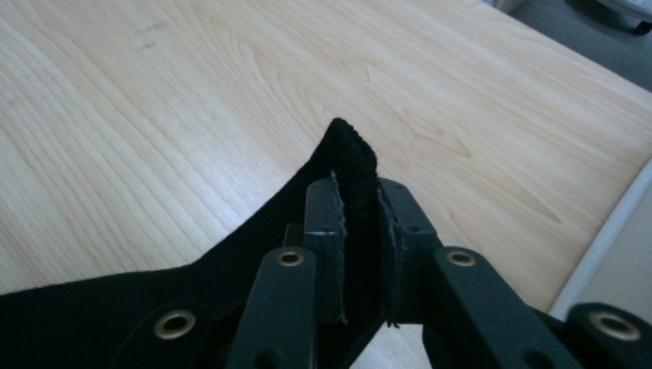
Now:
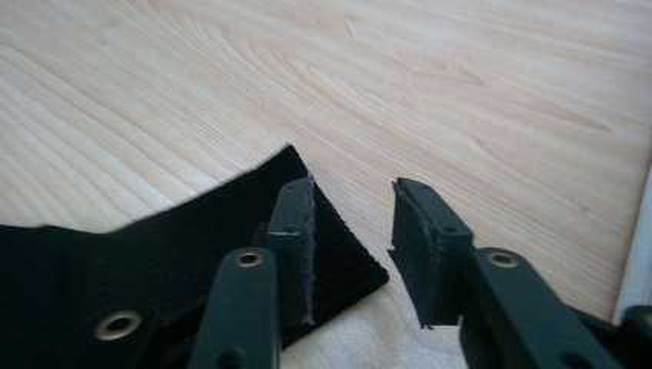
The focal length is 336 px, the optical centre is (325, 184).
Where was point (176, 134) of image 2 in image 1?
[203, 157]
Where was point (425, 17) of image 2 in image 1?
[438, 75]
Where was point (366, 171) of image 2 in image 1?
hidden
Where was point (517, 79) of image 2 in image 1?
[500, 157]
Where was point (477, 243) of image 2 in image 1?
hidden
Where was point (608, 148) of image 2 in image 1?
[553, 239]
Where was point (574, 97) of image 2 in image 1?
[542, 185]
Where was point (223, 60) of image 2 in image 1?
[252, 88]
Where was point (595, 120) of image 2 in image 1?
[552, 211]
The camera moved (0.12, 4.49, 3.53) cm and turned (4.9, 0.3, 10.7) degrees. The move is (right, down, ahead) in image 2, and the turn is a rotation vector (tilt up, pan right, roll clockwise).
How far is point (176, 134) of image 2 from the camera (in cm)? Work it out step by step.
Same point in image 1: (203, 157)
Lens distortion: small
Corrected for the turn = (203, 157) rotated by (-4.9, -0.3, -10.7) degrees = (201, 209)
Disparity in y = 209 − 134 = 75 px
Pixels from centre = 209 − 184 = 25 px
Depth = (focal length × move down − pixels from centre × move ahead) ÷ disparity = (336 × 4.49 − 25 × 3.53) ÷ 75 = (1508.64 − 88.25) ÷ 75 = 1420.39 ÷ 75 = 18.9 cm
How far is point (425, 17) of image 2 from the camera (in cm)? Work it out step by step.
Same point in image 1: (438, 75)
Lens distortion: small
Corrected for the turn = (438, 75) rotated by (-4.9, -0.3, -10.7) degrees = (414, 88)
Disparity in y = 88 − 17 = 71 px
Pixels from centre = 88 − 184 = -96 px
Depth = (focal length × move down − pixels from centre × move ahead) ÷ disparity = (336 × 4.49 − (-96) × 3.53) ÷ 71 = (1508.64 − (-338.88)) ÷ 71 = 1847.52 ÷ 71 = 26.0 cm
